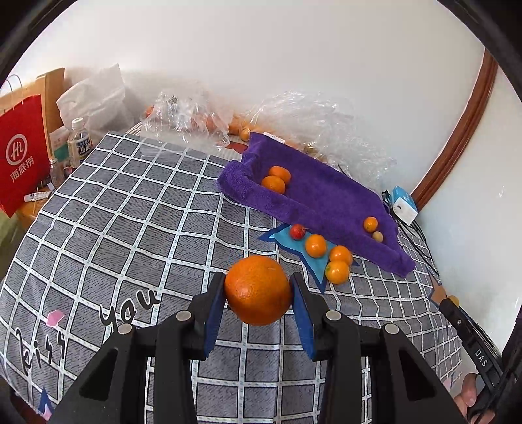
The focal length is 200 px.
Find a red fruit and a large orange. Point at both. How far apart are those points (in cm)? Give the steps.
Red fruit: at (298, 230), depth ≈ 27.9 cm
Large orange: at (258, 290), depth ≈ 9.9 cm
Offset across the image ≈ 6.3 cm
Depth offset = 27.9 - 9.9 = 18.0 cm
Total distance = √(offset across the image² + depth offset²) = √(6.3² + 18.0²) = 19.1 cm
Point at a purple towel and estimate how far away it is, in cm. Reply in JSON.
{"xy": [321, 199], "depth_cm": 38.6}
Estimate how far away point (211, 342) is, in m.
0.073
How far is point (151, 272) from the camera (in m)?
0.179
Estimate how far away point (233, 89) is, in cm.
44.5
